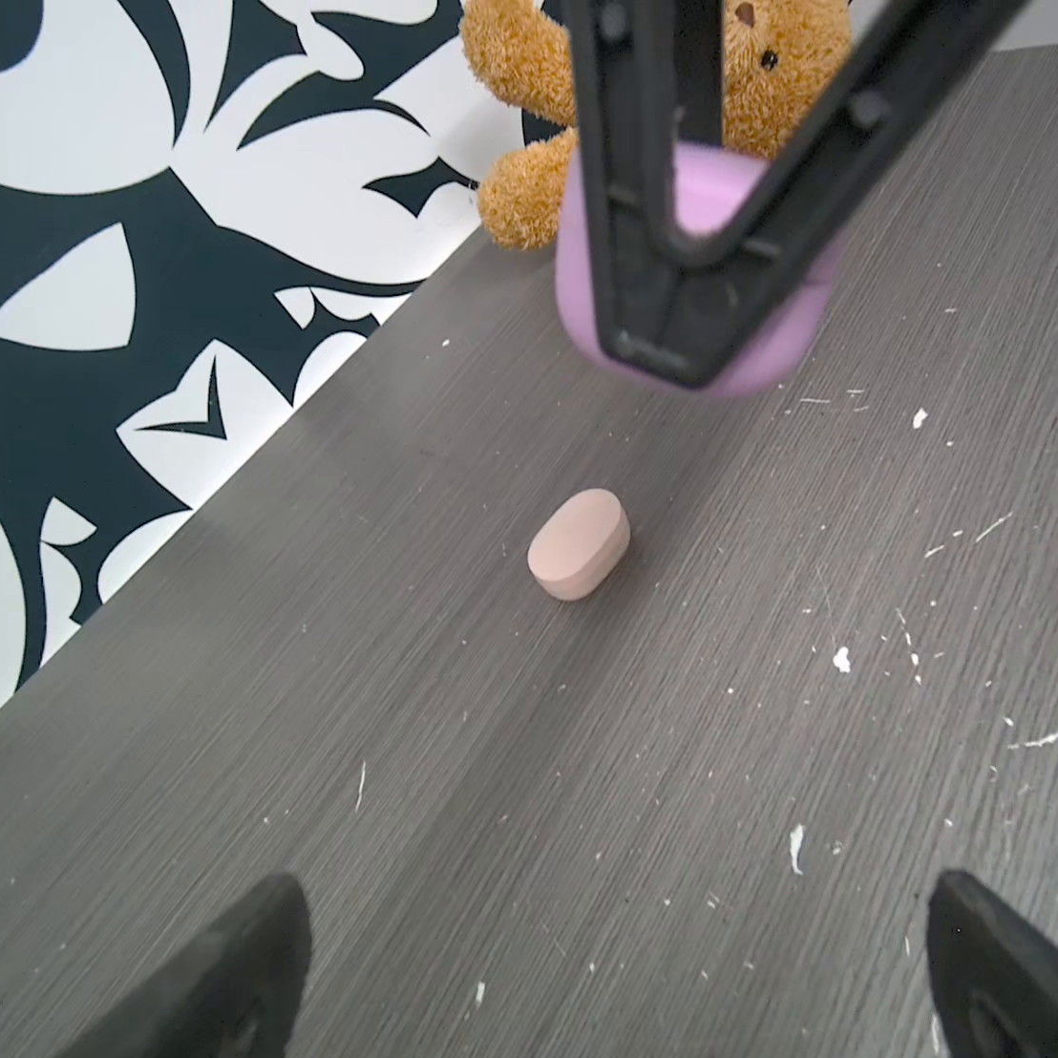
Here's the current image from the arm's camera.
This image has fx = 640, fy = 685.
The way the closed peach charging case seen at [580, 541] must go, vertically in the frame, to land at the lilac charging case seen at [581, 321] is up.
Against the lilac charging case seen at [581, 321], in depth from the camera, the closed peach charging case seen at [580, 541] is farther.
